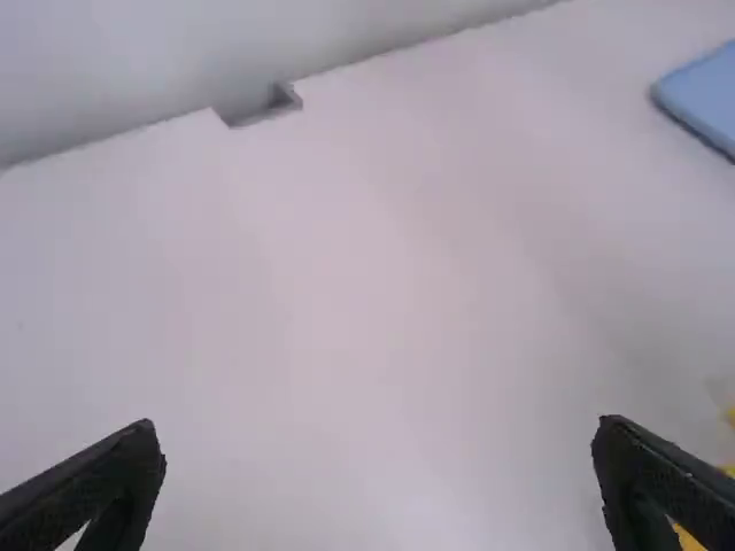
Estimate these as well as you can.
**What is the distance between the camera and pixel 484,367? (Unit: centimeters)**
26.5 cm

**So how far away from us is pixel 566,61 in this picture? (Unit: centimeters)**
47.3 cm

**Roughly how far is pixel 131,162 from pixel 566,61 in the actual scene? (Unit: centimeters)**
43.4 cm

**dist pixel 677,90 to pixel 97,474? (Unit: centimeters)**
57.1 cm

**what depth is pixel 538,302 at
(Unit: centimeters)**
29.7 cm

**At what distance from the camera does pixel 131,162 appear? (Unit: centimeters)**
30.1 cm

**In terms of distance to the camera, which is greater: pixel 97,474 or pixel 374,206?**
Pixel 374,206

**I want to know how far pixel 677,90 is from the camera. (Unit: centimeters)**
45.8 cm

